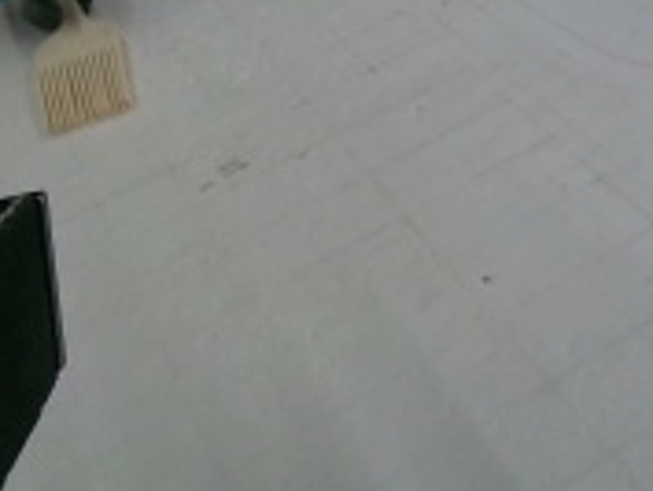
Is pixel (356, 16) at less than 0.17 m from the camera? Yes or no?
No
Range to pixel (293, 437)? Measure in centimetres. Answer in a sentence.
Seen from the camera, pixel (293, 437) lies at a depth of 18.0 cm.
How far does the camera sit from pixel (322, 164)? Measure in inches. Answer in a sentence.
Pixel (322, 164) has a depth from the camera of 9.1 in.
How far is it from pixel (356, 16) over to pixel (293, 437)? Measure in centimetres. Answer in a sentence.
The estimated distance from pixel (293, 437) to pixel (356, 16) is 15.4 cm.
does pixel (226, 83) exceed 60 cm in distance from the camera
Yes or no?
No
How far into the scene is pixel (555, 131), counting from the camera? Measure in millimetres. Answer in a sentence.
Pixel (555, 131) lies at roughly 225 mm from the camera.
